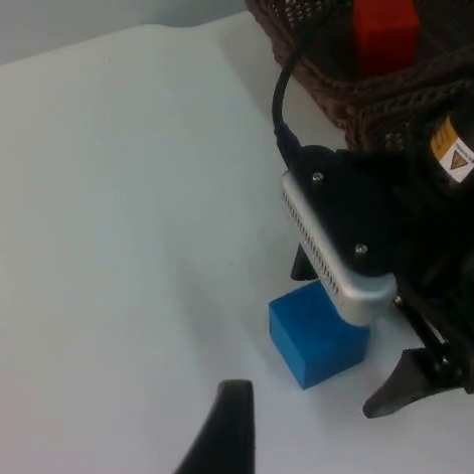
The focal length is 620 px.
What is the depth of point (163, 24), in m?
0.684
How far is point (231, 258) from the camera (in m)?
0.497
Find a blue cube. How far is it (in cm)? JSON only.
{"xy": [316, 336], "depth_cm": 39.7}
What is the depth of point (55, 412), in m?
0.433
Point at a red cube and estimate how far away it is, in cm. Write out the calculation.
Pixel: (384, 26)
Opposite edges: (353, 37), (418, 37)
Span in the image = 418 − 353 = 65 px
True span ≈ 5.5 cm
Distance = focal length × true span ÷ span in the image = 620 × 5.5 ÷ 65 = 52.5 cm
